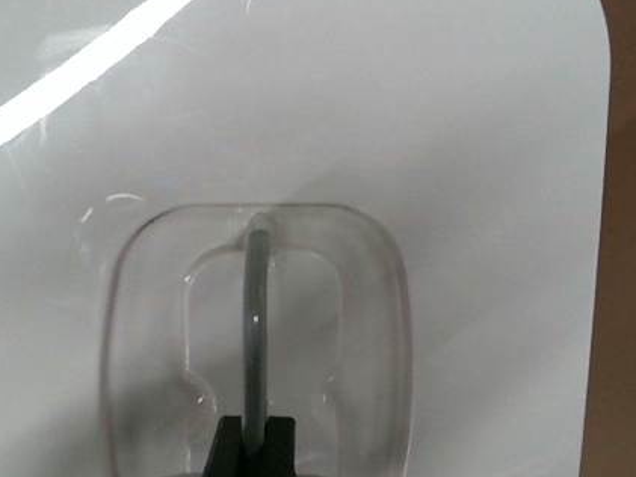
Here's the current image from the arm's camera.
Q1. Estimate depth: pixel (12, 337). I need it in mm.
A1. Around 165 mm.

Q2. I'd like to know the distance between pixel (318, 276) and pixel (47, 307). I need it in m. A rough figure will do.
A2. I'd say 0.08 m.

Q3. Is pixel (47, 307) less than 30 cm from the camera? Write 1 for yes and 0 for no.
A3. 1

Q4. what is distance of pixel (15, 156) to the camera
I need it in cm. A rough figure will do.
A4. Its depth is about 16 cm.

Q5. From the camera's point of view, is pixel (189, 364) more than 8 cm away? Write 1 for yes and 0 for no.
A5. 1

